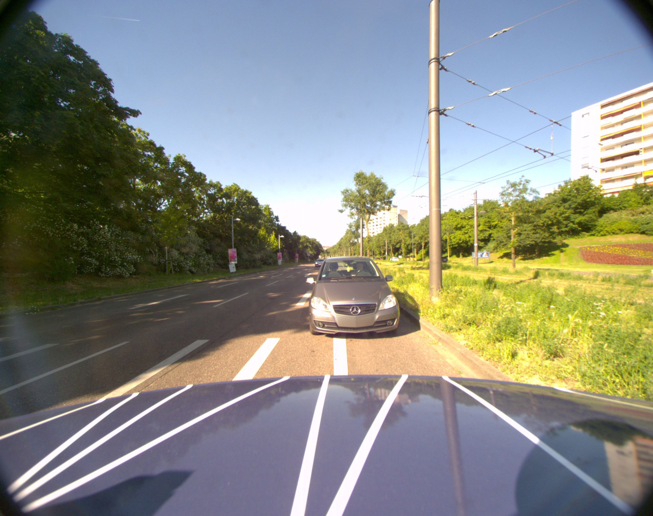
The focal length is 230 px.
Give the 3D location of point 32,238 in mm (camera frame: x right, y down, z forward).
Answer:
(-15313, -1116, 11890)

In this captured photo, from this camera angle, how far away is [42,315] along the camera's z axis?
8.07 meters

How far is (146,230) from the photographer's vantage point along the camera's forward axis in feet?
65.8

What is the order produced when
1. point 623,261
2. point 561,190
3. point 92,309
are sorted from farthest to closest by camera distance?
point 561,190, point 623,261, point 92,309

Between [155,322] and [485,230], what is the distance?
2143 inches

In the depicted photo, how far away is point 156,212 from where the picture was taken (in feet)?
66.1

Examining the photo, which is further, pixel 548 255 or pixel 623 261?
pixel 548 255

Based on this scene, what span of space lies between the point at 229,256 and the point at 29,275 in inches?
689

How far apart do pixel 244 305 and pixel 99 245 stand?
42.8 ft

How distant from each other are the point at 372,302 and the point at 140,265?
62.9 feet

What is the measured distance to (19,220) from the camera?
11.6 meters

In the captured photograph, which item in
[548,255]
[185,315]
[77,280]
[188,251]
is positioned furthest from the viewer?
[548,255]

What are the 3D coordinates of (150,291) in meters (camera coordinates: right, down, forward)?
(-9.93, 1.74, 12.83)

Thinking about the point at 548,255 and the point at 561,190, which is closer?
the point at 548,255

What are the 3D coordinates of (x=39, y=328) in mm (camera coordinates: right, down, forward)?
(-8030, 1896, 6387)

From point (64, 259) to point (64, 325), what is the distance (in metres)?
9.27

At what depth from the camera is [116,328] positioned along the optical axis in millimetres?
6129

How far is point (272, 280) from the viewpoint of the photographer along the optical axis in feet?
59.7

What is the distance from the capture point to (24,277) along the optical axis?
10963mm

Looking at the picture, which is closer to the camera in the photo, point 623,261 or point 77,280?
point 77,280

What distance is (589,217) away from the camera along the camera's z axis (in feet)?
113

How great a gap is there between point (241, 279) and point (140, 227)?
30.0 feet

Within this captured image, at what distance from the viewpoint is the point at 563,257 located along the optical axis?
32.3 meters
